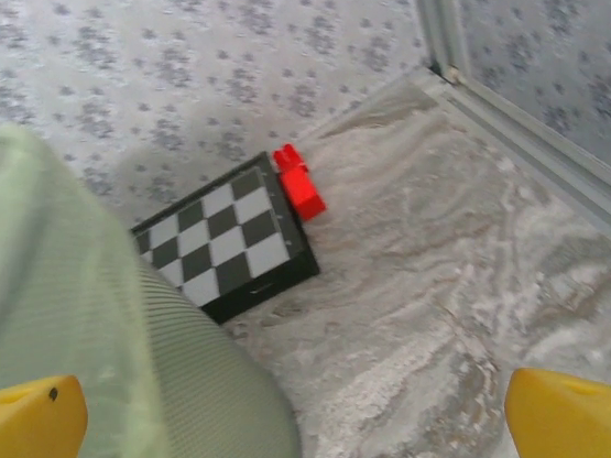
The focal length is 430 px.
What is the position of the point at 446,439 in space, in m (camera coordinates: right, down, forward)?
(0.100, 0.150, 0.307)

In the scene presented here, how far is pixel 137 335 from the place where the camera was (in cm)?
16.8

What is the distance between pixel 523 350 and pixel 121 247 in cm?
29.0

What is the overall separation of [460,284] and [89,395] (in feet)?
1.020

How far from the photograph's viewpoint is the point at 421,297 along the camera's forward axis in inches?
14.97

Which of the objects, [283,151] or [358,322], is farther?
[283,151]

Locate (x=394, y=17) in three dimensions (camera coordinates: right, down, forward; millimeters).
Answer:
(114, -272, 552)

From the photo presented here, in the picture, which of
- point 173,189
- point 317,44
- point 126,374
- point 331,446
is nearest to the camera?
point 126,374

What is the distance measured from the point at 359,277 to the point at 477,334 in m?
0.119

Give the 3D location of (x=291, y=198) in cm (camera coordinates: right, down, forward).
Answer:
(-1.6, -3.4, 48.3)

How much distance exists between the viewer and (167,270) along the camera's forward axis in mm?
481

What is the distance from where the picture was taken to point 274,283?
434 millimetres

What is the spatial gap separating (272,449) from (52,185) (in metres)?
0.232

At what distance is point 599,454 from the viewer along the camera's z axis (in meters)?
0.068

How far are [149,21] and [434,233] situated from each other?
0.379 m

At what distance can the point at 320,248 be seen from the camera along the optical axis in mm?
462

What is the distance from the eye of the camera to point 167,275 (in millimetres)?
476

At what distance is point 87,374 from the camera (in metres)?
0.140

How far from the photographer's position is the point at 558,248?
0.356m

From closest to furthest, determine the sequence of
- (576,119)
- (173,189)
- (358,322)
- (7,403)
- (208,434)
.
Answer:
(7,403)
(208,434)
(358,322)
(576,119)
(173,189)

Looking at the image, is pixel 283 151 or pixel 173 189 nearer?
pixel 283 151

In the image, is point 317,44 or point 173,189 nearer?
point 317,44

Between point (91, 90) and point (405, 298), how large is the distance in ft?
1.370
